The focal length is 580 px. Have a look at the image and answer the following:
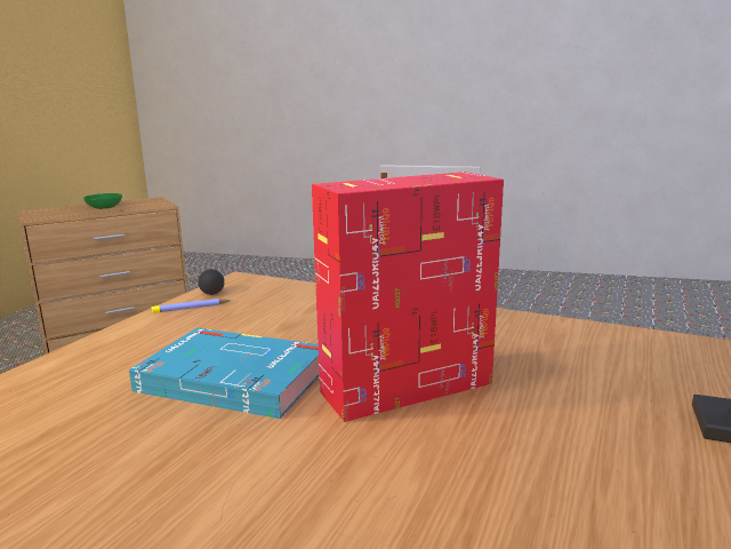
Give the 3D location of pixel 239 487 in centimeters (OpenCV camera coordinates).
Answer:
(-9.9, 16.7, 45.8)

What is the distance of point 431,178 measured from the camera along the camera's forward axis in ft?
1.83

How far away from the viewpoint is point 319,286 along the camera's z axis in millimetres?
557

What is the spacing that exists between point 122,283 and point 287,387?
6.155ft

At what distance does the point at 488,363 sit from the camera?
0.60 m

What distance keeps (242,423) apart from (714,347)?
0.56m

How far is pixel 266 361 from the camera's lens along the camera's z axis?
2.017 ft

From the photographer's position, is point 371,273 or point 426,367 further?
point 426,367

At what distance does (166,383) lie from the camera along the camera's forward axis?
1.935ft

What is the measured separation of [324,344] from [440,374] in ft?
0.39

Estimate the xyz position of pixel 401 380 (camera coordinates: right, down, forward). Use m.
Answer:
(0.035, 0.102, 0.562)

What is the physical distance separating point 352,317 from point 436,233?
109mm

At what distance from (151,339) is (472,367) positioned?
40.8cm

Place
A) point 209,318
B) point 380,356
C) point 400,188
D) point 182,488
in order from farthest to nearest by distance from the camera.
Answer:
point 209,318
point 380,356
point 400,188
point 182,488

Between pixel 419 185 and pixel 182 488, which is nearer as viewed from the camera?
pixel 182 488

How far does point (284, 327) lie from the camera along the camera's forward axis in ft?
2.53

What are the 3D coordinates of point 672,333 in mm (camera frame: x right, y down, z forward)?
(387, 74, 735)

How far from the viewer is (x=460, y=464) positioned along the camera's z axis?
1.581ft

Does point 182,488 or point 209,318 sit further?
point 209,318

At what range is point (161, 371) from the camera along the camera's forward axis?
23.53 inches

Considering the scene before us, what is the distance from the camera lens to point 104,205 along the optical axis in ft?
7.31

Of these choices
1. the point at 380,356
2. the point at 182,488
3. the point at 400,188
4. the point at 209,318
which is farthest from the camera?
the point at 209,318

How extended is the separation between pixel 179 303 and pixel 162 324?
0.184ft
